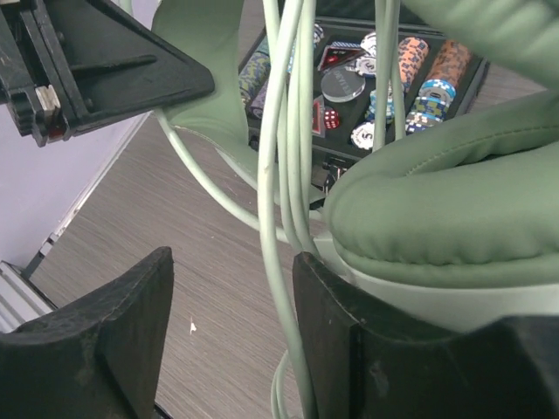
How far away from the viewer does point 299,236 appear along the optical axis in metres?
0.14

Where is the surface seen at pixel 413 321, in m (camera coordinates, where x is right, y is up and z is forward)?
(0.027, -0.023, 0.081)

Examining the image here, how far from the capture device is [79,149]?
687mm

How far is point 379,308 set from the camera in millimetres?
90

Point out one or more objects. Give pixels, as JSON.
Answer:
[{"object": "thin mint-green cable", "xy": [268, 175]}]

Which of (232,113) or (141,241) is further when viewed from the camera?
(141,241)

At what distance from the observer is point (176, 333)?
19.20 inches

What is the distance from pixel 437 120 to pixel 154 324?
16.87 inches

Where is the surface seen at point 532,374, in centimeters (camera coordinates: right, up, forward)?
(2.3, -1.5, 3.7)

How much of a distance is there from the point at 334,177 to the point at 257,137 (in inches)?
5.02

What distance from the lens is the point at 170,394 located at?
17.87 inches

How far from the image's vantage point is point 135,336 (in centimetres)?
9.4

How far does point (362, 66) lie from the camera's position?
0.52 metres

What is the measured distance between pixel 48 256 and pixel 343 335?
67.1 centimetres

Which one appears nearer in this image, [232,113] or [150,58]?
[150,58]

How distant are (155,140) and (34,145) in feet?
0.68

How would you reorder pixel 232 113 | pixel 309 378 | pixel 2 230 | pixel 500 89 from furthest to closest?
pixel 2 230 → pixel 500 89 → pixel 232 113 → pixel 309 378

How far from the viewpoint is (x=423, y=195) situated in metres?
0.10
